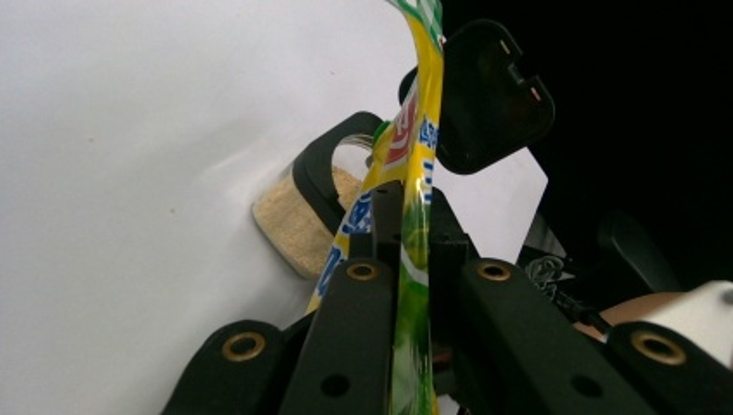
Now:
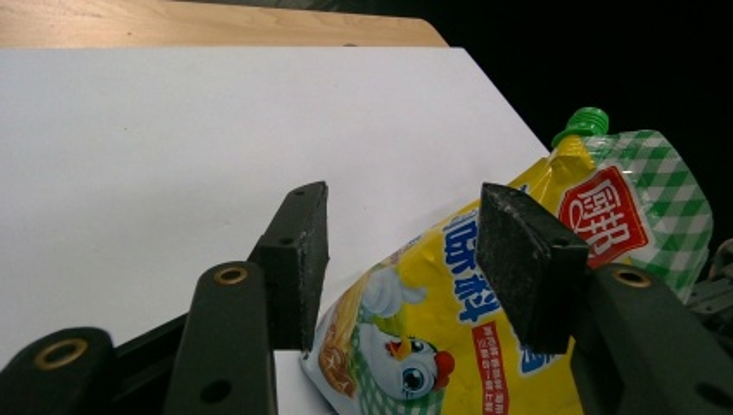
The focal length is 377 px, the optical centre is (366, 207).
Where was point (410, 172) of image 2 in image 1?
[188, 66]
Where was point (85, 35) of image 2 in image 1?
out of view
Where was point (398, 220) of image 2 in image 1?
[160, 149]
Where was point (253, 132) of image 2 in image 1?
out of view
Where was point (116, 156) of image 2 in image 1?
out of view
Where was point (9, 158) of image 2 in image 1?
out of view
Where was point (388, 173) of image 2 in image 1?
[142, 75]
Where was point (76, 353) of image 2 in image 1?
on the gripper
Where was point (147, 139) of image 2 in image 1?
out of view
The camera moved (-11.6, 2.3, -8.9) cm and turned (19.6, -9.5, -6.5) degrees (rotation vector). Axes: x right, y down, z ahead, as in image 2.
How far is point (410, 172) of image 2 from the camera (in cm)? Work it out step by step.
Match in image 1: (188, 66)
Lens distortion: small
Corrected for the turn = (188, 66) rotated by (-19.6, 9.5, 6.5) degrees = (277, 192)
Disparity in x = 277 − 410 = -133 px
Pixels from centre = 277 − 366 = -89 px
Depth = (focal length × move right − pixels from centre × move ahead) / disparity = (377 × (-11.6) − (-89) × (-8.9)) / (-133) = (-4373.2 − 792.1) / (-133) = -5165.3 / (-133) = 38.8 cm
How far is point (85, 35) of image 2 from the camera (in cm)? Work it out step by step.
Match in image 1: out of view, so can't triangulate
Depth ≈ 28.9 cm
